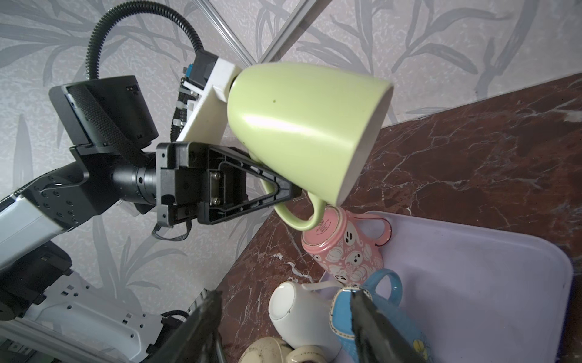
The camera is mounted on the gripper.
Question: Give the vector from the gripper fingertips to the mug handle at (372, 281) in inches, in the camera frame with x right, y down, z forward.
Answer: (4.3, 2.4, 6.0)

